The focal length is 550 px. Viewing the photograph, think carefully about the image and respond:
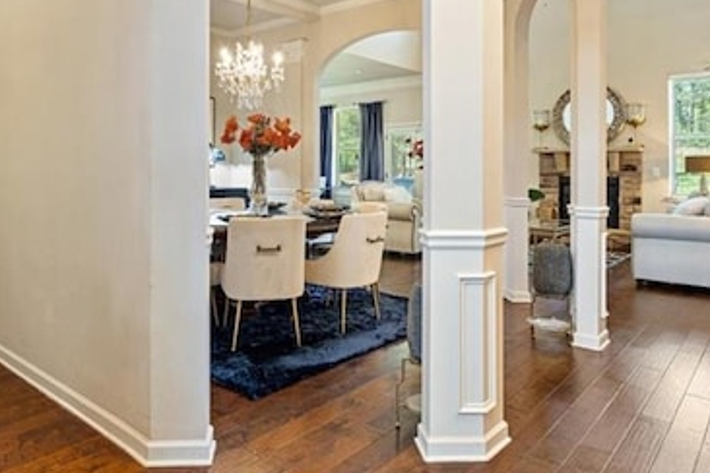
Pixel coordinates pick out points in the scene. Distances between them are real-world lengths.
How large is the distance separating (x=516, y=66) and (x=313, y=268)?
2.60 m

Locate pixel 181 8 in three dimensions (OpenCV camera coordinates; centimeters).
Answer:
(-70, -92, 206)

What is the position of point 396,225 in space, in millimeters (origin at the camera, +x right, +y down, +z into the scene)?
(498, -164, 7058)

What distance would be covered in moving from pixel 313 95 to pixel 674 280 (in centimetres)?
455

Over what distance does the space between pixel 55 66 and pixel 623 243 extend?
831 centimetres

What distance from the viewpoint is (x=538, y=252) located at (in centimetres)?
407

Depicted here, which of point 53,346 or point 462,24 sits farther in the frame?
point 53,346

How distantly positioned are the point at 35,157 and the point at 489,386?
2.61 metres

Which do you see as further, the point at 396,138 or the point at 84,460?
the point at 396,138

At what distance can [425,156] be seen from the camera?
7.70 ft

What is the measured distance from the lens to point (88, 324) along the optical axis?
2550 millimetres

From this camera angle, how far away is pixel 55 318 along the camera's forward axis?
278cm

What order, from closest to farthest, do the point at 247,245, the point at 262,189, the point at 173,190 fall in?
the point at 173,190, the point at 247,245, the point at 262,189

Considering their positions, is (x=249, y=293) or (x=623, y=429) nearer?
(x=623, y=429)

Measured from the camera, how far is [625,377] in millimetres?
3358

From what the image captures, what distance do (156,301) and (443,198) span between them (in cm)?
126

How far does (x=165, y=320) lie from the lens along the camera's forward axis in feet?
7.19

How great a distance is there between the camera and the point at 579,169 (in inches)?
154

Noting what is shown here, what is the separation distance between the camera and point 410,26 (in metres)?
6.26

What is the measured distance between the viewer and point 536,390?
312cm

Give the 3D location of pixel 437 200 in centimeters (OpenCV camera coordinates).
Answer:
(34, -16, 235)

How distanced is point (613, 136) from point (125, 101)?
8.49m

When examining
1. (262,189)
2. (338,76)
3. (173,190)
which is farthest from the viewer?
(338,76)
